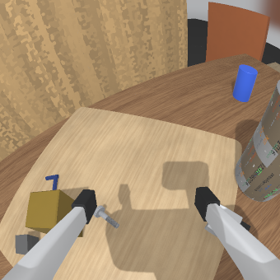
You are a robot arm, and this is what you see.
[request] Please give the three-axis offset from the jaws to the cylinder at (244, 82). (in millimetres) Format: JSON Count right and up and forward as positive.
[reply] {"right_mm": 165, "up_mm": 122, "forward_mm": 137}
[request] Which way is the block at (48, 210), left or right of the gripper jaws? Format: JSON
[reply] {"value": "left"}
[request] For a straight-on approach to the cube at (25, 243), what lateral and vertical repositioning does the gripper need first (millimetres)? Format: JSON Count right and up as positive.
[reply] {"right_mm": -138, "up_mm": -74}
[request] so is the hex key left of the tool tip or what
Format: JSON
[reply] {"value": true}
